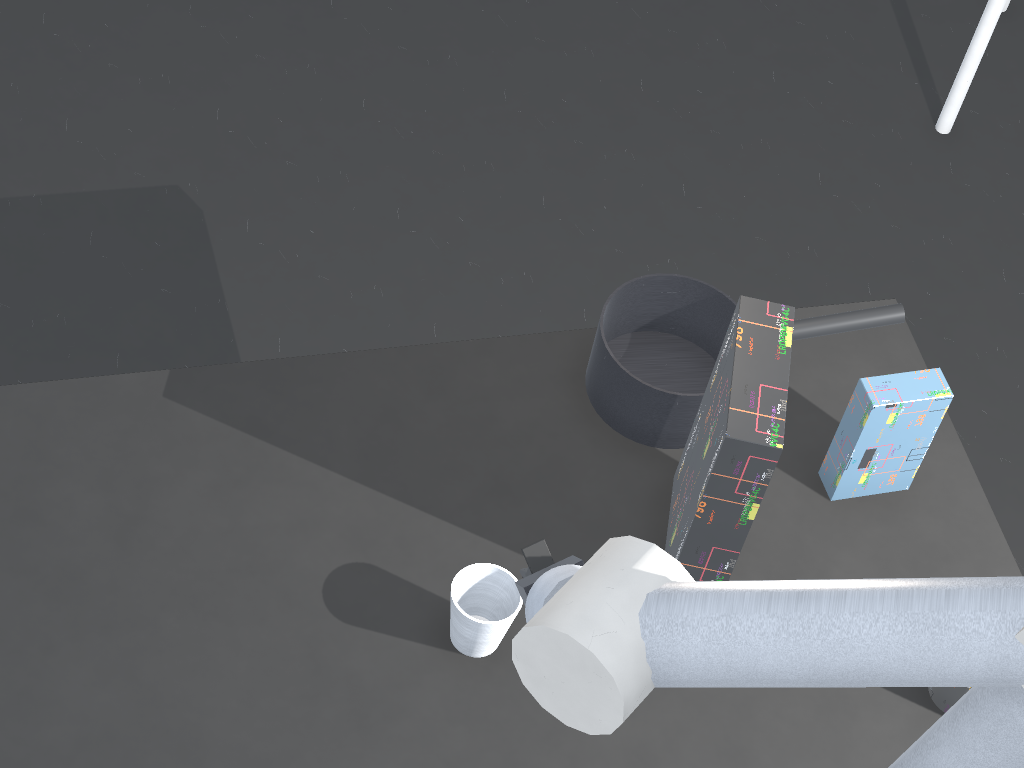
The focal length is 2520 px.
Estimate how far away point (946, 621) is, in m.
1.718
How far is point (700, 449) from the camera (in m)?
2.503
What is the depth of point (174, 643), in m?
2.445
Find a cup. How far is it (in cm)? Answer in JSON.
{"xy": [482, 608], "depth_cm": 251.3}
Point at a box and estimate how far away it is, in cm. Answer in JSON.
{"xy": [885, 433], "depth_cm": 262.0}
